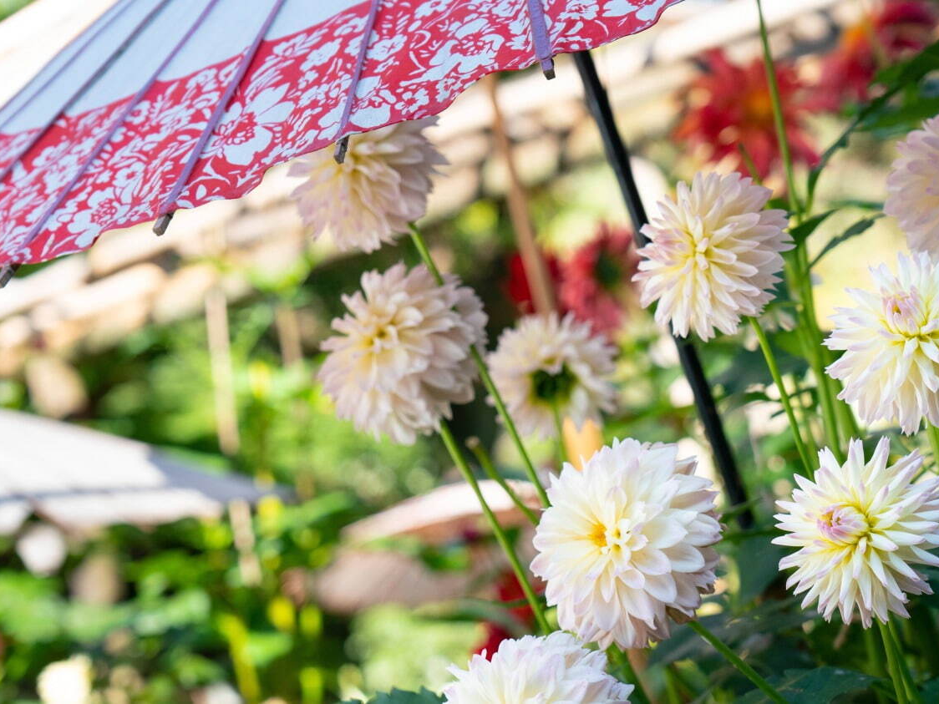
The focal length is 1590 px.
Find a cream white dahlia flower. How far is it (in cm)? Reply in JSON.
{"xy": [626, 543], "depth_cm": 91.5}
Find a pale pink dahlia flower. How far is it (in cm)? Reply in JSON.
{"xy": [923, 342], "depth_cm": 91.7}
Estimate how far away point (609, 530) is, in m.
0.916
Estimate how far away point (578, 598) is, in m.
0.922
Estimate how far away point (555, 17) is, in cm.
96.2
